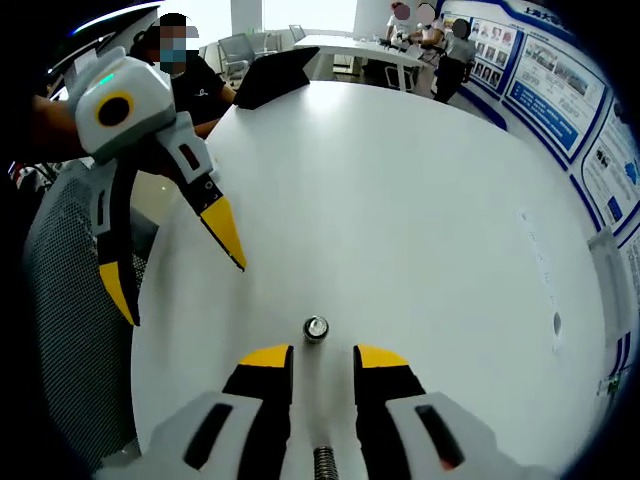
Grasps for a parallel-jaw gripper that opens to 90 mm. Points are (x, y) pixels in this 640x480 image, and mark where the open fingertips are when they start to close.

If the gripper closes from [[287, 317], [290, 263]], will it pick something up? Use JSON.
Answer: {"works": false, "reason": "finger_hits_object"}

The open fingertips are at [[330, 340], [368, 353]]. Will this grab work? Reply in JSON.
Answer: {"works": false, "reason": "finger_hits_object"}

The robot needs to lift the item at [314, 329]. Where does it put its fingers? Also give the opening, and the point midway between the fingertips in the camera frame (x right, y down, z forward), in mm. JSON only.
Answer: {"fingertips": [[290, 328], [340, 335]], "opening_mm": 36, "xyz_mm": [-6, 60, 140]}

